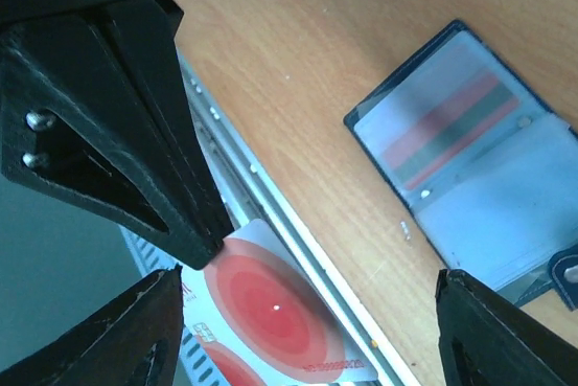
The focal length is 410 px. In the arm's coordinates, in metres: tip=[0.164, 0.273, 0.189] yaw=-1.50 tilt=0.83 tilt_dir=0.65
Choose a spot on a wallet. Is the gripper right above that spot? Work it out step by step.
Wallet: pixel (519, 207)
Where the gripper would land: (461, 256)
Offset right in the image ~ 0.033 m
Offset up in the image ~ 0.027 m
Image right, in the arm's axes = (cos(yaw), sin(yaw)) = (cos(-1.50), sin(-1.50)) = (0.071, -0.997)
Image up, in the arm's axes = (-sin(yaw), cos(yaw)) = (0.997, 0.071)
Move = offset right * image right + offset up * image up = 0.033 * (0.071, -0.997) + 0.027 * (0.997, 0.071) = (0.029, -0.031) m
Target = tip + move = (0.164, 0.273) + (0.029, -0.031) = (0.193, 0.242) m
Distance to move = sqrt(0.029**2 + (-0.031)**2) = 0.042 m
Lined up (within 0.02 m)? 0.042 >= 0.02, so no
